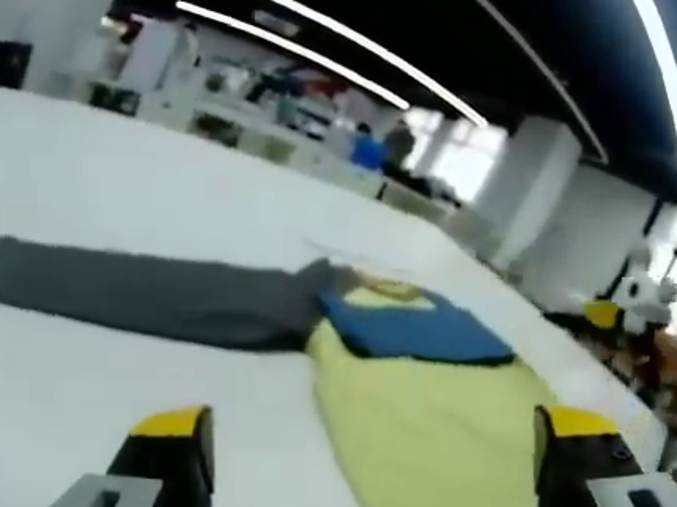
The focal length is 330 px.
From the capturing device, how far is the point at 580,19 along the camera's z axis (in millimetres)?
1772

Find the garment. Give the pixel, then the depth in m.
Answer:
(405,403), 0.258 m

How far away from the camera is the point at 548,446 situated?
0.07m

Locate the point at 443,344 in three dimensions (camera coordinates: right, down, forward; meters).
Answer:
(0.127, 0.111, 0.385)

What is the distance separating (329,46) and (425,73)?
183.4 centimetres

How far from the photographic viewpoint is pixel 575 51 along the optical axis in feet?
7.26

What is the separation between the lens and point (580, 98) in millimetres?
2884

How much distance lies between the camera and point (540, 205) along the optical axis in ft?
12.81

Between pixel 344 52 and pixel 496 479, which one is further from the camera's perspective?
pixel 344 52

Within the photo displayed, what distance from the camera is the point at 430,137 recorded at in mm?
5835

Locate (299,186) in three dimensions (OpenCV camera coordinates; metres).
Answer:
(-0.106, -0.181, 0.894)

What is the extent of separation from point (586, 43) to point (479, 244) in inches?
90.47

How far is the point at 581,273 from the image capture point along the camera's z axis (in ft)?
12.07

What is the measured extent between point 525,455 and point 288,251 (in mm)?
385

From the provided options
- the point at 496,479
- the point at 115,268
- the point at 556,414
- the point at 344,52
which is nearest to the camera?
the point at 556,414

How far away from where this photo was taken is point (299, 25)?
4922 mm

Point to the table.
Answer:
(43, 199)

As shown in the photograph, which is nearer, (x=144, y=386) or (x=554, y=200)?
(x=144, y=386)

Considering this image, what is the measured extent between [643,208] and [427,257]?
4.58 meters
